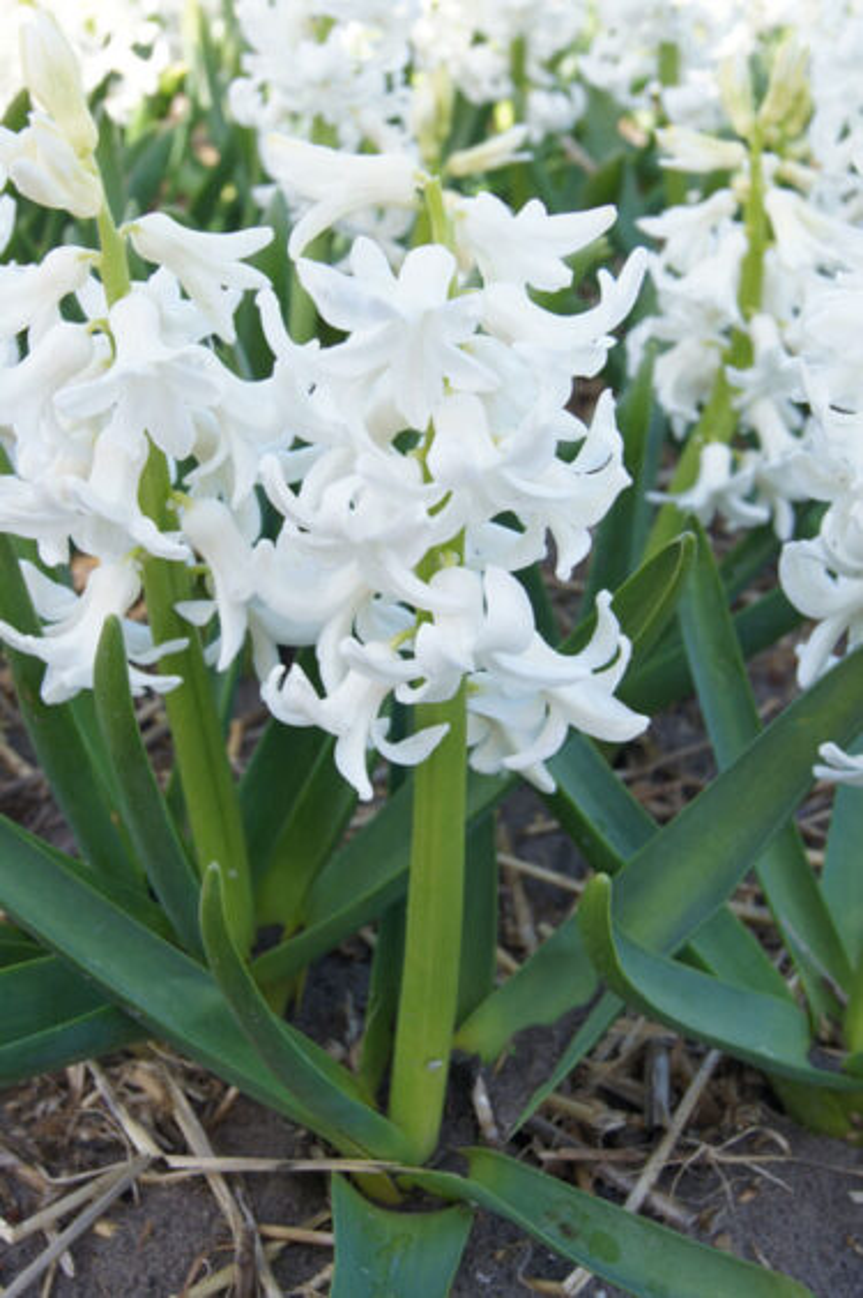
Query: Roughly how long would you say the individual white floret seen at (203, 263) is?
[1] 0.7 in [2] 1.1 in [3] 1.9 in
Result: [2]
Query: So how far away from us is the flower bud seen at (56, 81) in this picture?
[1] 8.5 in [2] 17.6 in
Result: [2]
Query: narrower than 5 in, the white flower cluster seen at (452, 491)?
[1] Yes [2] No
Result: [1]
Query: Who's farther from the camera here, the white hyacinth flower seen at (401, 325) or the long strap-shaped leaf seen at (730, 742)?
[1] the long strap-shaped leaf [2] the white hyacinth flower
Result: [1]
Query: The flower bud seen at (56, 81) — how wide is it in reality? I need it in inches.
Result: 0.4 in
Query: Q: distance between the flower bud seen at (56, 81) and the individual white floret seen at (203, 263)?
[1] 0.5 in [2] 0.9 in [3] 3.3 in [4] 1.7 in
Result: [4]
